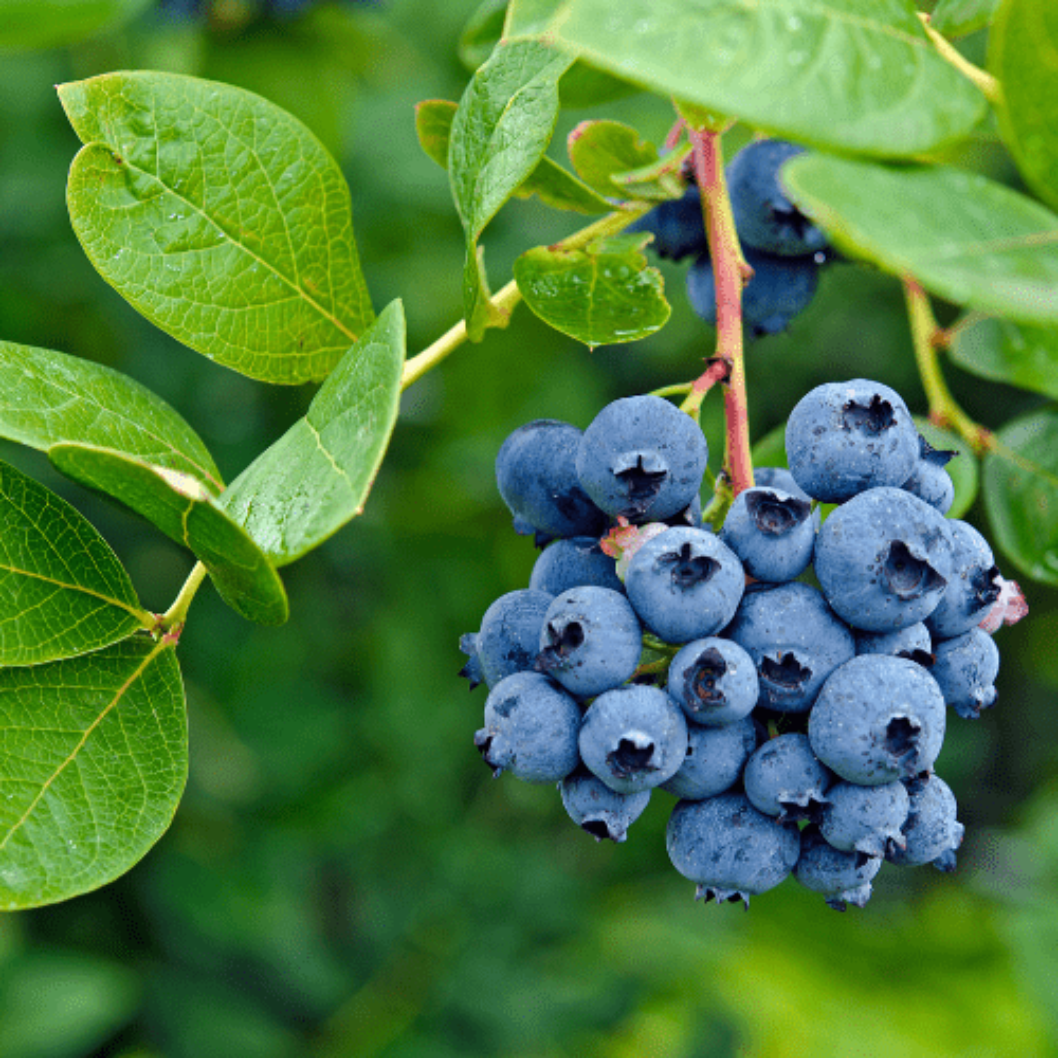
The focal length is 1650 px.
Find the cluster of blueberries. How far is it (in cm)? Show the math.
Pixel: (743, 642)
Endpoints: (502, 494), (976, 714)
Size in pixels = √((976 - 502)² + (714 - 494)²) = 523 px
Physical size ≈ 5.6 cm
Distance = focal length · physical size / size in pixels = 1650 · 5.6 / 523 = 17.7 cm
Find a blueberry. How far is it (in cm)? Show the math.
Pixel: (883, 559)
Endpoints: (862, 629), (904, 491)
Size in pixels = √((904 - 862)² + (629 - 491)²) = 144 px
Physical size ≈ 1.5 cm
Distance = focal length · physical size / size in pixels = 1650 · 1.5 / 144 = 17.2 cm
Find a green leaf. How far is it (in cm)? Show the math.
Pixel: (216, 221)
Endpoints: (83, 81), (343, 352)
Size in pixels = √((343 - 83)² + (352 - 81)²) = 376 px
Physical size ≈ 4.6 cm
Distance = focal length · physical size / size in pixels = 1650 · 4.6 / 376 = 20.2 cm
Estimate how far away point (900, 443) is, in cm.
18.2
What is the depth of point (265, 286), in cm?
20.8
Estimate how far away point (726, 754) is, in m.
0.178
